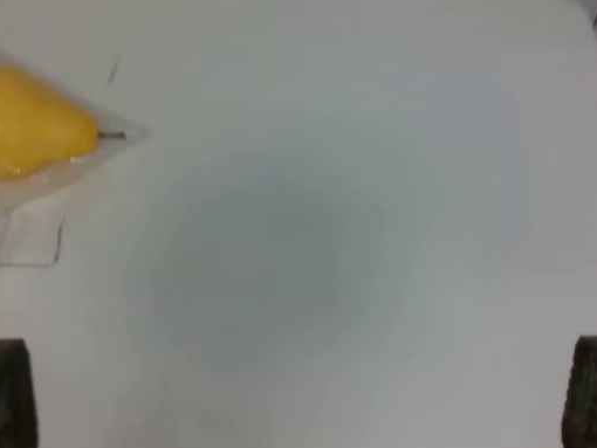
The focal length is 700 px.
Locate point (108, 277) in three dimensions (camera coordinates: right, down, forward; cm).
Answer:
(-12.3, 3.5, 45.4)

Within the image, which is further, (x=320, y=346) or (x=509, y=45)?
(x=509, y=45)

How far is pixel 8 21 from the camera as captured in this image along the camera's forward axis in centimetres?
62.8

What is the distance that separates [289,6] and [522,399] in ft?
1.392

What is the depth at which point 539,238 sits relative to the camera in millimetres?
503

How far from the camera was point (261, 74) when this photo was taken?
1.981 feet

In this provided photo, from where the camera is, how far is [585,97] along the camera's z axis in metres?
0.611

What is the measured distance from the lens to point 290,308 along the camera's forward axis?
449 millimetres

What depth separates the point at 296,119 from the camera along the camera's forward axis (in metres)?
0.568

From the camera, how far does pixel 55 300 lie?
441mm

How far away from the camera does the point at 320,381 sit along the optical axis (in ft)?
1.369

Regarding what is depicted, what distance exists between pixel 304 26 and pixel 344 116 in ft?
0.426

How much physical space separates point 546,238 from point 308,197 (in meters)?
0.168

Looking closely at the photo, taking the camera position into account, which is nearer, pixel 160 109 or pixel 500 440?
pixel 500 440

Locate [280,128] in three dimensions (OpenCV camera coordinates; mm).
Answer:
(-14, -77, 561)

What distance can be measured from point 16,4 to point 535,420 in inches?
21.95

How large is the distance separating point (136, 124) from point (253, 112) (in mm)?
94

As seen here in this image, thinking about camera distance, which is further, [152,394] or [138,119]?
[138,119]

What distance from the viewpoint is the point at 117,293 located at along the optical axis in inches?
17.62

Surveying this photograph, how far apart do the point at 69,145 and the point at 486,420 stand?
1.069 ft

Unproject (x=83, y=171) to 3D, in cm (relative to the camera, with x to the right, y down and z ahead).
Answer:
(-15.8, -3.9, 51.4)
